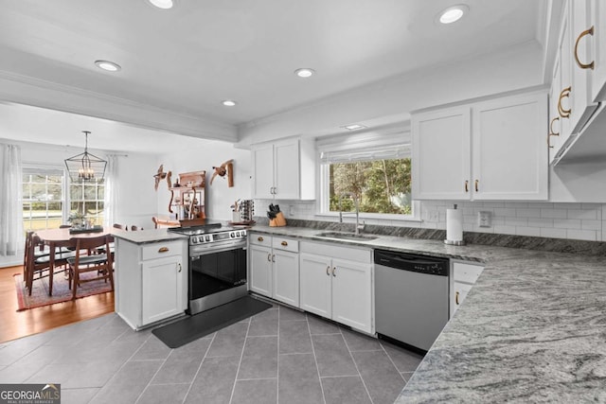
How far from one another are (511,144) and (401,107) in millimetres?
945

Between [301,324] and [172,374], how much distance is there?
1.27 meters

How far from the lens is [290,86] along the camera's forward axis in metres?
2.91

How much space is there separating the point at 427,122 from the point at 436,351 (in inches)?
87.6

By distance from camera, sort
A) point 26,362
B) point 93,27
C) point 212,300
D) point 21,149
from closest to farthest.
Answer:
point 93,27 → point 26,362 → point 212,300 → point 21,149

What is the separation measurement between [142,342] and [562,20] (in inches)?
145

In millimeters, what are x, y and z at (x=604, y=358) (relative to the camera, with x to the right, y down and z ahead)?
(757, 392, 737)

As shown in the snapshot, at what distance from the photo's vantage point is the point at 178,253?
3.18m

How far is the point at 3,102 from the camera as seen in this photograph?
2.50m

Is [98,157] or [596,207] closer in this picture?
[596,207]

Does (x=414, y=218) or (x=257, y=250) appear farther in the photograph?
(x=257, y=250)

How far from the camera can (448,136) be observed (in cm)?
248

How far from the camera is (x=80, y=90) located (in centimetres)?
283

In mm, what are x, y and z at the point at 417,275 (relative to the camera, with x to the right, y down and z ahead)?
(911, 590, 2346)

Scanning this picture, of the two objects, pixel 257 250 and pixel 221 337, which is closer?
pixel 221 337

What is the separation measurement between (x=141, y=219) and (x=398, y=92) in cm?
676

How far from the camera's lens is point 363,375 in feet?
7.15

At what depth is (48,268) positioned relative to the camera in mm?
4355

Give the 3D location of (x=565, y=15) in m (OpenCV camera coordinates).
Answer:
(1.16, -0.82, 1.29)

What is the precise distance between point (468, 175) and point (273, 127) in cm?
246

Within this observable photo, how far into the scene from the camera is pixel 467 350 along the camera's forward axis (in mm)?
802

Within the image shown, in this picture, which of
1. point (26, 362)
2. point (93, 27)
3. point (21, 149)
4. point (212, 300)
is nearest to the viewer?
point (93, 27)

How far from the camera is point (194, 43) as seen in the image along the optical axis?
2.10 meters
